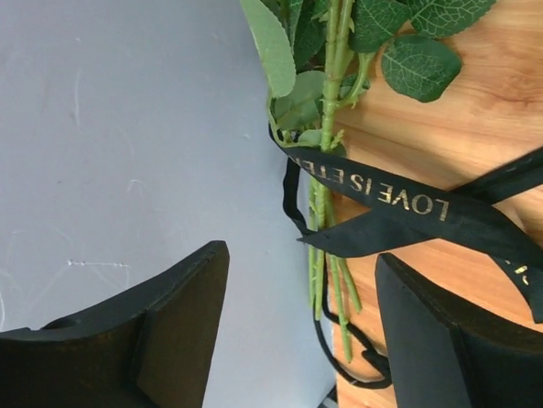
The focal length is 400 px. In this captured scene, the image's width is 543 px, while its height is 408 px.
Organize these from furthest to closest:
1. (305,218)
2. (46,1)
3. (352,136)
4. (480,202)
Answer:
(305,218)
(352,136)
(480,202)
(46,1)

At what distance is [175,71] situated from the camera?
212 millimetres

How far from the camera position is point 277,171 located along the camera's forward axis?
0.30 meters

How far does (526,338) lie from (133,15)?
199mm

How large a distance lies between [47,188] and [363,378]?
313 mm

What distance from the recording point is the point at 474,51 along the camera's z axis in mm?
161

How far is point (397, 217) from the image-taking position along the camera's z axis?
0.19 meters

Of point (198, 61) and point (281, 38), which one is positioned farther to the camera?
point (198, 61)

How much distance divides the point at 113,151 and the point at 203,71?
6.7 cm

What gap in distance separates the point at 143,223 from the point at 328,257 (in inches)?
5.87

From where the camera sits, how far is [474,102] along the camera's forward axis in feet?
0.56

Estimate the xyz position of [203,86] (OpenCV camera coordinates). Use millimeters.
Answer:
(-38, -67, 228)

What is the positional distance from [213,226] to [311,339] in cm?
22.0

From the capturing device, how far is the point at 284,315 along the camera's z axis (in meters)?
0.37

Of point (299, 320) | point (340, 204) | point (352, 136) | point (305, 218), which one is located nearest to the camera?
point (352, 136)

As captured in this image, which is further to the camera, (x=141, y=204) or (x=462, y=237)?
(x=141, y=204)

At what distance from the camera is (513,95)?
159 millimetres

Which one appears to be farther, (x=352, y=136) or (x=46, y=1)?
(x=352, y=136)

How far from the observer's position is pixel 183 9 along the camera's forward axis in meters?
0.20

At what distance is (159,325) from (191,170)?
15.8 cm

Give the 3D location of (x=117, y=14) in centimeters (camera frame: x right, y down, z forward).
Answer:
(-7.0, -8.6, 18.3)

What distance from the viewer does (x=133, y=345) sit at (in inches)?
3.05

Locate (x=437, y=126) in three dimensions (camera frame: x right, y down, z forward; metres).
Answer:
(0.082, -0.038, 0.191)
